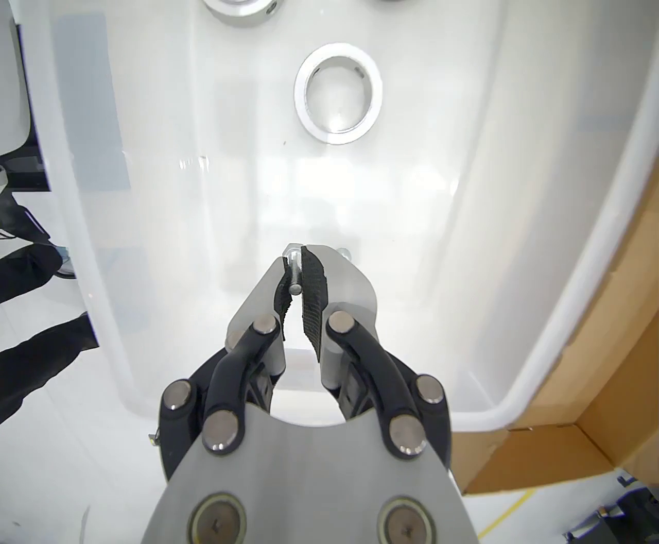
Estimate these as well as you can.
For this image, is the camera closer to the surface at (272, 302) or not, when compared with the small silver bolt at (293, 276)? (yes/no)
Yes
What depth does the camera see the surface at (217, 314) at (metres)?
Looks like 0.210 metres.
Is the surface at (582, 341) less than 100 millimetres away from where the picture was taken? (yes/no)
No
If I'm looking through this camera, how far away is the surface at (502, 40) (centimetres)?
That's 13.3 centimetres.
